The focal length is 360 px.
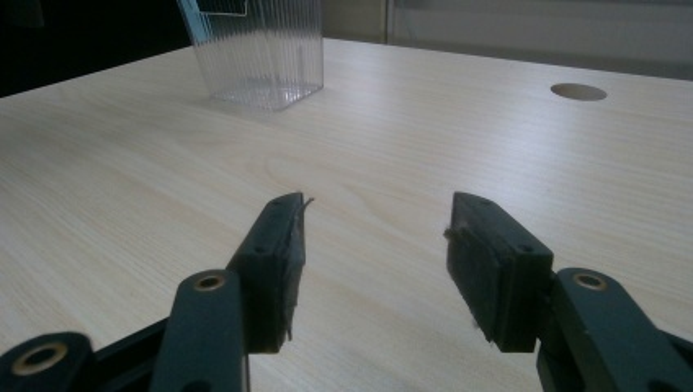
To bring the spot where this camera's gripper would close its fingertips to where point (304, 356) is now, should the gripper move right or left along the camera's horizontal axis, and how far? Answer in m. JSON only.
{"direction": "left", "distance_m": 0.026}

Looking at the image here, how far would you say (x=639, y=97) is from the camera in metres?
0.332

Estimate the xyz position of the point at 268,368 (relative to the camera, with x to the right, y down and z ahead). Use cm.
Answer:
(-3.1, 6.9, 14.2)

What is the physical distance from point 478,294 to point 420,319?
0.267 feet

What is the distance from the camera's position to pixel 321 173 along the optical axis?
0.829ft

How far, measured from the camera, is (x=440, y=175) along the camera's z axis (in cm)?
24.4

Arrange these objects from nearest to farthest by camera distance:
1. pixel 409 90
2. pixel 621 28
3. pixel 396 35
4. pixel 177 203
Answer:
1. pixel 177 203
2. pixel 409 90
3. pixel 621 28
4. pixel 396 35

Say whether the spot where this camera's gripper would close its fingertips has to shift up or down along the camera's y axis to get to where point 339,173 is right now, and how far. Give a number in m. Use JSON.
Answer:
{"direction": "up", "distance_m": 0.022}

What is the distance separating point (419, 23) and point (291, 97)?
1494 mm

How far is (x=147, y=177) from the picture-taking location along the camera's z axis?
0.260 meters

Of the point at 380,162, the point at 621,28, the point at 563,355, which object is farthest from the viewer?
the point at 621,28

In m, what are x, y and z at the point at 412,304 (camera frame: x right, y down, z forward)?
(0.031, 0.050, 0.162)

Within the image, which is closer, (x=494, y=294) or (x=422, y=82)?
(x=494, y=294)

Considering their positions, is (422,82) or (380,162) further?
(422,82)

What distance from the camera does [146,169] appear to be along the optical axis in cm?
27.0

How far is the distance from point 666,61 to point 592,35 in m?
0.259

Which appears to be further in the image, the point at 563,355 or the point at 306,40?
the point at 306,40

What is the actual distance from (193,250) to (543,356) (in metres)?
0.178

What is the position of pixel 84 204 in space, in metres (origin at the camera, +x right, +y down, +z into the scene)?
(-0.176, 0.006, 0.237)

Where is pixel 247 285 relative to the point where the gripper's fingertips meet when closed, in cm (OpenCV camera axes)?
(-2.9, 1.2, -4.0)

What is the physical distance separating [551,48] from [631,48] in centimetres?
26.0

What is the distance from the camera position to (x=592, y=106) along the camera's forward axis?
0.322 m

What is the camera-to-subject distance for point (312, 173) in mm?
253

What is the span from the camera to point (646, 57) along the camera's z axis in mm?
1292

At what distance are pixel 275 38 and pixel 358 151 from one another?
126mm

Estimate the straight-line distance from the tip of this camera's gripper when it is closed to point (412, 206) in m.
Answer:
0.111

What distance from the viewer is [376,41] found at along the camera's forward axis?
5.429ft
